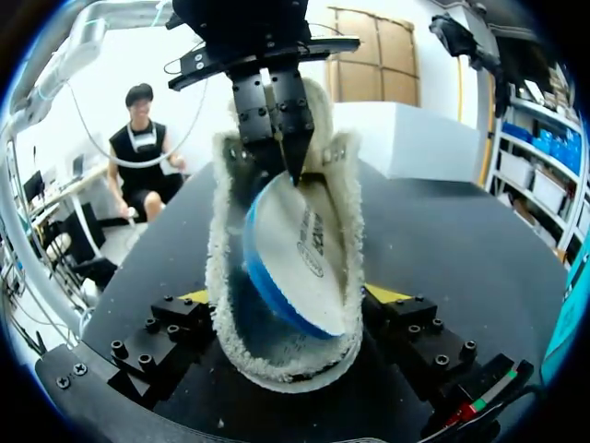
**What distance is point (377, 124) from the camera at?**
Close to 33.3 centimeters.

**Between point (403, 193) and point (140, 292), which is at greater depth?**
Point (403, 193), it's more distant.

**Need the closer of point (260, 118) and point (170, 130) to the camera.**
Point (260, 118) is nearer.

**Which of point (406, 110) and point (206, 179) is the camera farther from?**
Point (206, 179) is the more distant one.

**Estimate the real-world distance between point (260, 118) and point (206, 179).**
I get 27.9 centimeters.

